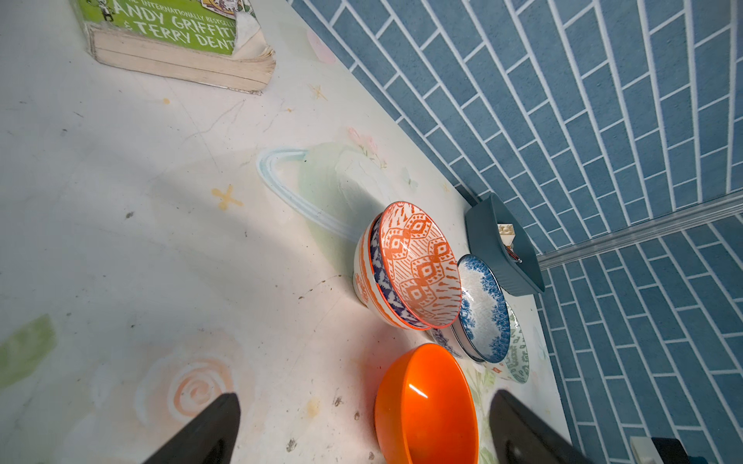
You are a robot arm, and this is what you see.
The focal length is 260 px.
Find the offset of the plain orange bowl at 424,406 from the fingertip point, expressed in the gripper frame. [centimeters] right by 6.2 cm, down by 16.9 cm and forward by 10.7 cm
Estimate the left/right move needed to align the gripper with the blue flowered bowl at 483,316. [centimeters] right by 15.8 cm
How far do I need to slide sideways to line up with the orange-white patterned bowl at 419,261? [centimeters] right by 6.4 cm
How far must I push the gripper forward so the fingertips line up with the blue flowered bowl at 483,316? [centimeters] 20.3 cm
find the forward offset of the orange-white patterned bowl at 419,261 from the fingertips along the gripper's pointing direction
[centimeters] 19.6 cm
